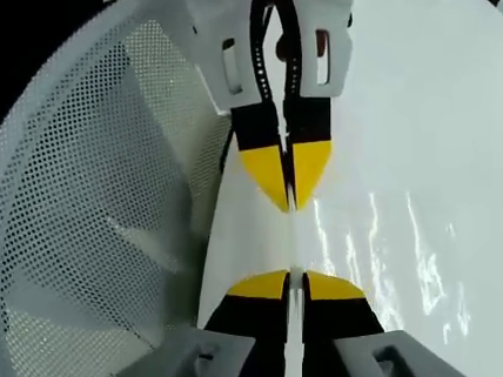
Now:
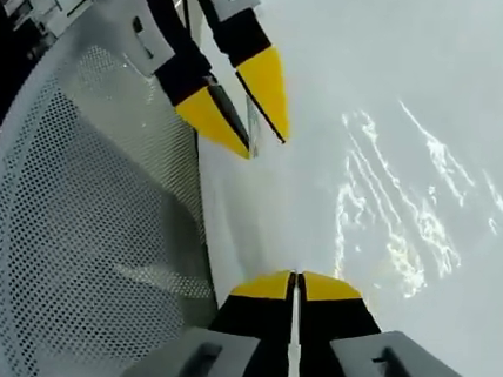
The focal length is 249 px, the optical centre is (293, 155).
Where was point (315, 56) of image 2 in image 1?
[356, 117]
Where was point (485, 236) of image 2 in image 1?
[432, 344]
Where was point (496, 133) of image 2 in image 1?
[487, 254]
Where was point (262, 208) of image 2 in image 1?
[252, 256]
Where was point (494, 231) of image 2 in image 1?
[446, 340]
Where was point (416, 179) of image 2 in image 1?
[395, 276]
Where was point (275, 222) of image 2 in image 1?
[259, 273]
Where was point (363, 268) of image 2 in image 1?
hidden
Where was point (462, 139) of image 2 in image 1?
[454, 251]
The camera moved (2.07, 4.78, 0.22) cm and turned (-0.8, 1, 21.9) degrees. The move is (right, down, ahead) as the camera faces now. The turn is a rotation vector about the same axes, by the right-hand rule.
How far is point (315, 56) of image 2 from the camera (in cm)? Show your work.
Match in image 1: (356, 117)
Lens distortion: too large to triangulate
Depth ≈ 28.6 cm
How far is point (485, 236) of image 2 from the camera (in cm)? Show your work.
Match in image 1: (432, 344)
Lens distortion: too large to triangulate
Depth ≈ 16.7 cm
